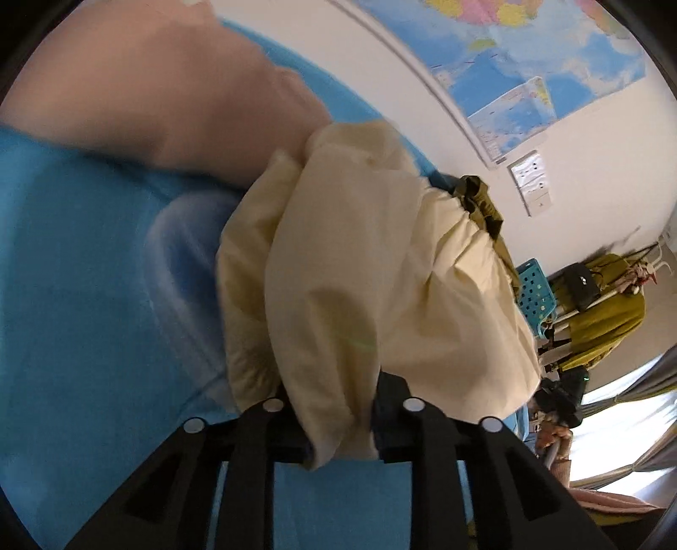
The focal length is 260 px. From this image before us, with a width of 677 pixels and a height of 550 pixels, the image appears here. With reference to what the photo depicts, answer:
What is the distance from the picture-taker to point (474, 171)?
1.521 ft

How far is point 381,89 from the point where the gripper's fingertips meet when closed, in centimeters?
38.6

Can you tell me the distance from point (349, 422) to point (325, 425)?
10mm

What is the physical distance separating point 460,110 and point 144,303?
19.43 inches

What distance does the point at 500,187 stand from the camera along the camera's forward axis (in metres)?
0.50

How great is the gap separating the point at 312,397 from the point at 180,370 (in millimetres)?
52

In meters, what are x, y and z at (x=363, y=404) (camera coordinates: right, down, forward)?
(0.009, 0.040, 0.085)

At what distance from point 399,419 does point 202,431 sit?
6.1cm

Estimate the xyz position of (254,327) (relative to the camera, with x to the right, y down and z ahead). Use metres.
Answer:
(-0.034, 0.015, 0.101)

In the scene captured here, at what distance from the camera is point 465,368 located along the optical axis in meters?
0.15

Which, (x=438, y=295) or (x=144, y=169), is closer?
(x=144, y=169)

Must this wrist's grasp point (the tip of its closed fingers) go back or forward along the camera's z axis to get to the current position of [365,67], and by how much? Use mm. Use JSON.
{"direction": "forward", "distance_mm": 137}

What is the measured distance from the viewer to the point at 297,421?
0.07 metres

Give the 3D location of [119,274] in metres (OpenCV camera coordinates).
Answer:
(-0.086, -0.006, 0.075)

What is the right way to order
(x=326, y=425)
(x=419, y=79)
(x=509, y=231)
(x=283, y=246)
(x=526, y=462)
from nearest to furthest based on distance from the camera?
(x=526, y=462) < (x=326, y=425) < (x=283, y=246) < (x=419, y=79) < (x=509, y=231)

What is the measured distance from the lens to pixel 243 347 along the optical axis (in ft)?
0.33

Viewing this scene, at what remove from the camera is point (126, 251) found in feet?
0.26

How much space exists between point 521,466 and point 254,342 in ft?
0.34

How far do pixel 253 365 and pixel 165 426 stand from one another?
4.5 cm

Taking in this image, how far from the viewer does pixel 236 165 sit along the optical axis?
126 mm

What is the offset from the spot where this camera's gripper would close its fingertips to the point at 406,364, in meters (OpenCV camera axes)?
(0.040, 0.009, 0.015)

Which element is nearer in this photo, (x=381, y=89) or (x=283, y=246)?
(x=283, y=246)

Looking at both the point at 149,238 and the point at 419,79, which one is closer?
the point at 149,238

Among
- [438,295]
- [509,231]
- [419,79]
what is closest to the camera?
[438,295]

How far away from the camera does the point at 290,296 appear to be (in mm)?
89

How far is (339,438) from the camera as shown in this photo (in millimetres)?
82

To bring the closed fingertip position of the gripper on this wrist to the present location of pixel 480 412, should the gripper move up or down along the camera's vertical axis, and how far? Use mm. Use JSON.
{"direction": "down", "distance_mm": 50}
